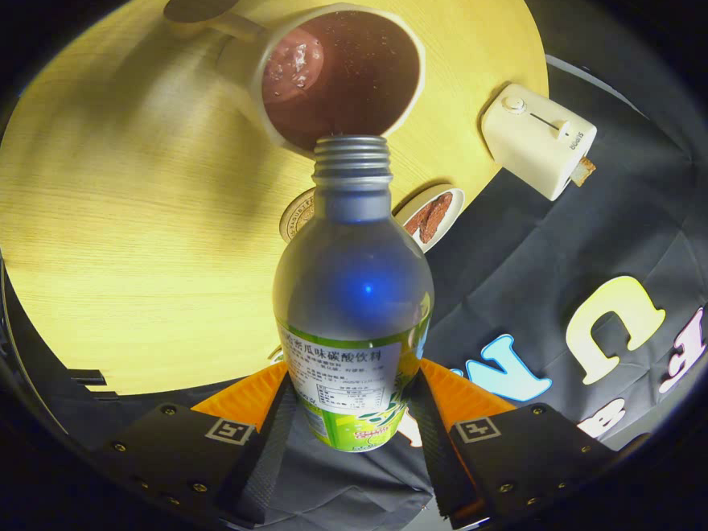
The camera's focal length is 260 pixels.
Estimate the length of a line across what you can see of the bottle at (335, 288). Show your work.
Physical size ≈ 5.8 cm
Endpoints: (275, 275), (431, 309)
Apparent size = √((431 - 275)² + (309 - 275)²) = 160 px
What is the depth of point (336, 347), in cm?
8.4
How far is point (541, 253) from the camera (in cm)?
56.1
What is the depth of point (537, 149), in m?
0.295
